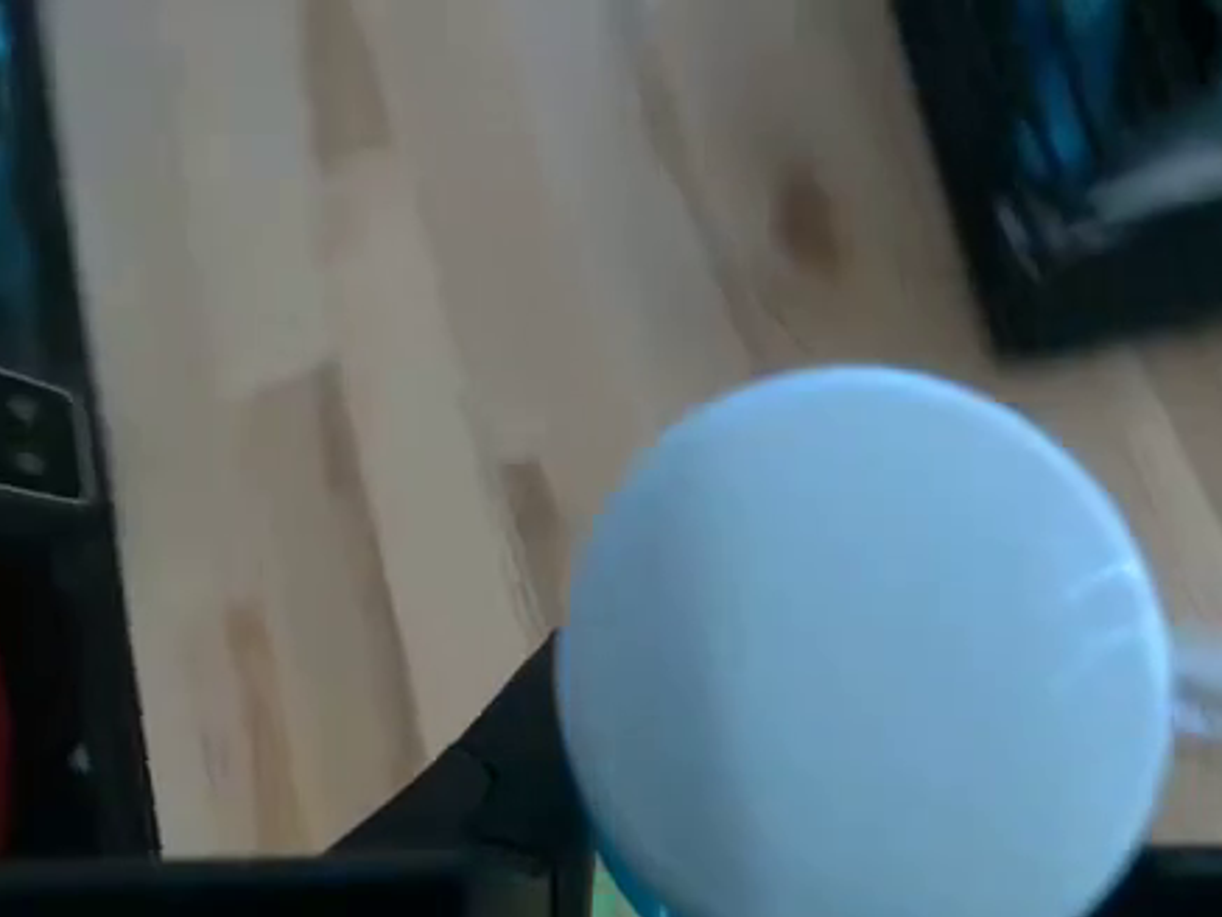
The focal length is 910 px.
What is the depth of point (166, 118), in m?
0.34
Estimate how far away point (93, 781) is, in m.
0.29
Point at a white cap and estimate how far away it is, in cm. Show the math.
Pixel: (865, 638)
Endpoints: (560, 680), (1167, 680)
Apparent span = 1167 - 560 = 607 px
Physical span ~ 3.0 cm
Depth = focal length * physical span / apparent span = 910 * 3.0 / 607 = 4.5 cm
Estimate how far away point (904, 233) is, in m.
0.26
